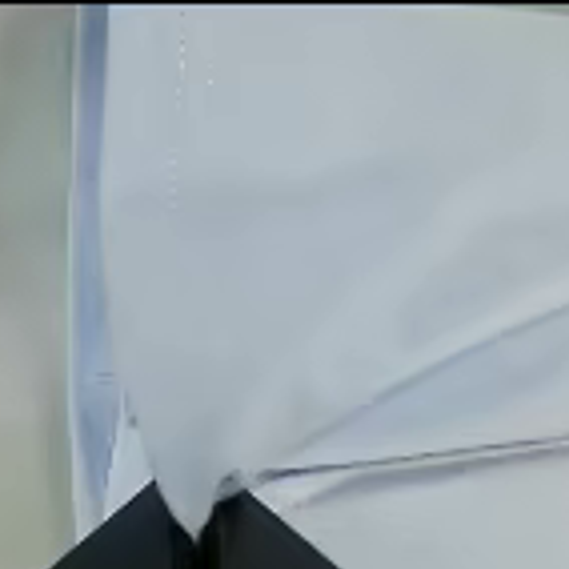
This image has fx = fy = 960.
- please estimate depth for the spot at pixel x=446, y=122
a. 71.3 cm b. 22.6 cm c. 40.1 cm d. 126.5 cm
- b
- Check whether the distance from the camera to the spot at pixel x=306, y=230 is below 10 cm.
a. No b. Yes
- a
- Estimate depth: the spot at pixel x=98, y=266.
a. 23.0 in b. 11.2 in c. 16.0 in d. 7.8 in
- d
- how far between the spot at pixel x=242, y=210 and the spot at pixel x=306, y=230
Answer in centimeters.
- 1.7 cm
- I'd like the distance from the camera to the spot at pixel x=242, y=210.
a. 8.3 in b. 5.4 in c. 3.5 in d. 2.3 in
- a
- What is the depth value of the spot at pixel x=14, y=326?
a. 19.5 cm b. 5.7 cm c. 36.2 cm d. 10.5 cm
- a
